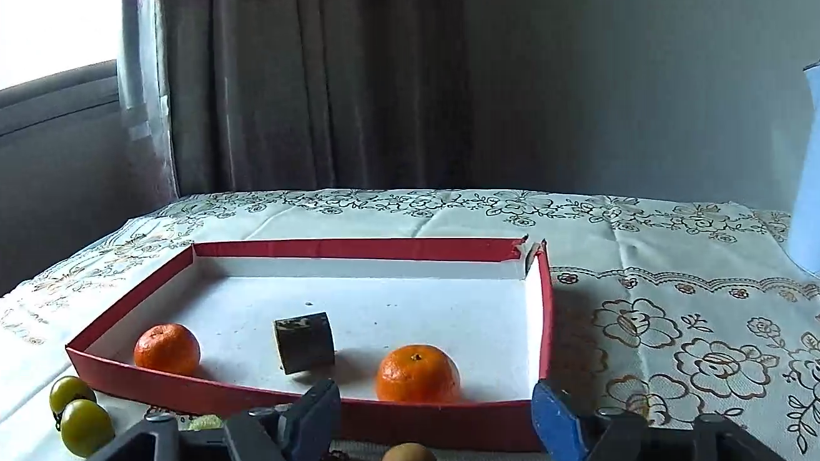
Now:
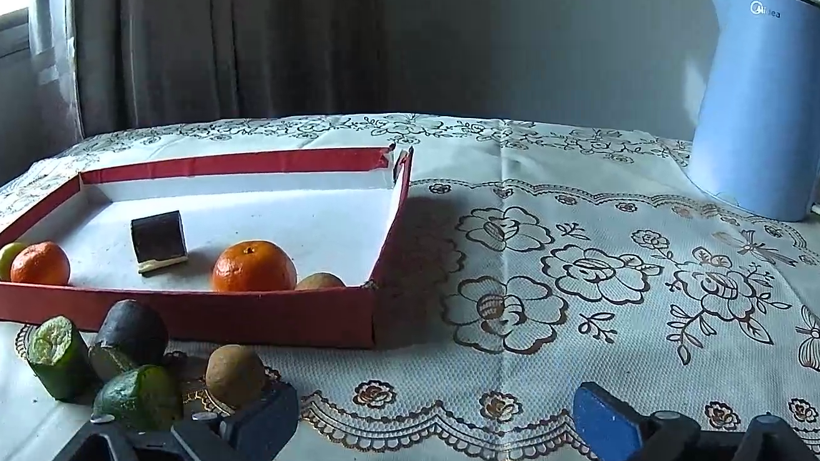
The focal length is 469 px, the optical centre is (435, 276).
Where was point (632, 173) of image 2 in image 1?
[738, 255]
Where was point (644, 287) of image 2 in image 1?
[765, 379]
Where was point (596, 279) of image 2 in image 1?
[724, 374]
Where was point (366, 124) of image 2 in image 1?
[478, 202]
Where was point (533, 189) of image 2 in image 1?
[653, 278]
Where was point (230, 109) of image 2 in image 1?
[326, 171]
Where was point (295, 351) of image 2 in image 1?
[464, 455]
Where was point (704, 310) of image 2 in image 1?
[816, 399]
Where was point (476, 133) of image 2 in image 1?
[587, 214]
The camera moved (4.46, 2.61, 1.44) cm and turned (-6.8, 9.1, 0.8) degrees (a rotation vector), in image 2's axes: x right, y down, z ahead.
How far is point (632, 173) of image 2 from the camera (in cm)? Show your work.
Match in image 1: (738, 255)
Lens distortion: too large to triangulate
Estimated depth: about 42.7 cm
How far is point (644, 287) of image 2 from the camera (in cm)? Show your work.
Match in image 1: (765, 379)
Lens distortion: too large to triangulate
Estimated depth: about 26.0 cm
